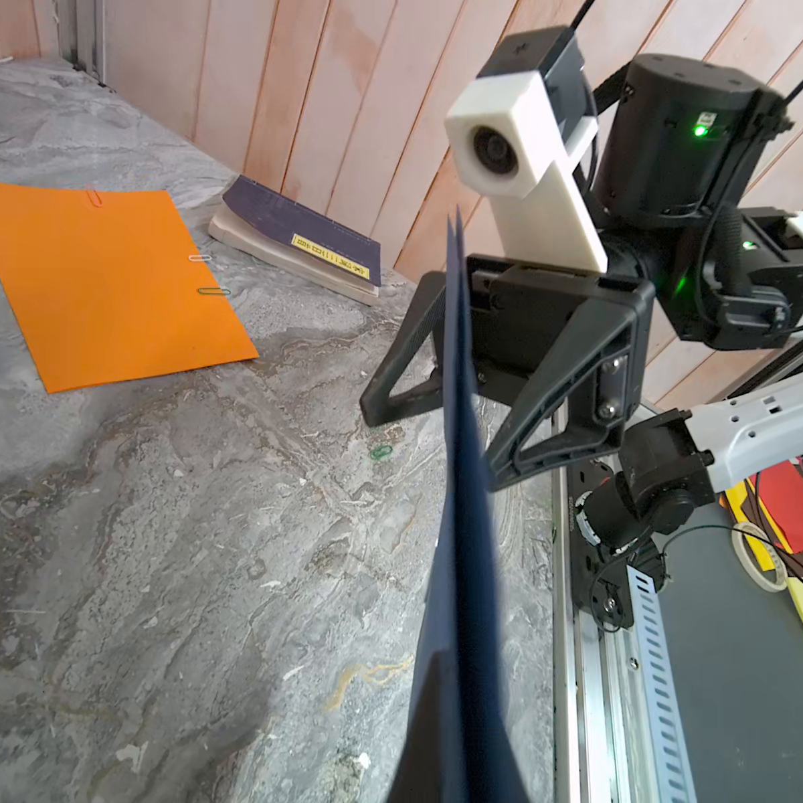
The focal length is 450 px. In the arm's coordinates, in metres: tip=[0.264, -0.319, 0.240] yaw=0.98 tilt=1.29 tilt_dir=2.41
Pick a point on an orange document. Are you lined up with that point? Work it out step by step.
Orange document: at (103, 280)
Going straight down, the gripper lands at: (262, 801)
Offset right in the image: about -0.221 m
Offset up in the image: about 0.302 m
Image right, in the arm's axes = (cos(yaw), sin(yaw)) = (cos(0.98), sin(0.98)) = (0.557, 0.830)
Image up, in the arm's axes = (-sin(yaw), cos(yaw)) = (-0.830, 0.557)
Move = offset right * image right + offset up * image up = -0.221 * (0.557, 0.830) + 0.302 * (-0.830, 0.557) = (-0.374, -0.015) m
New position = tip + move = (0.264, -0.319) + (-0.374, -0.015) = (-0.110, -0.334) m
Length of the move = sqrt((-0.374)^2 + (-0.015)^2) = 0.374 m
Lined up (within 0.02 m)? 0.374 >= 0.02, so no
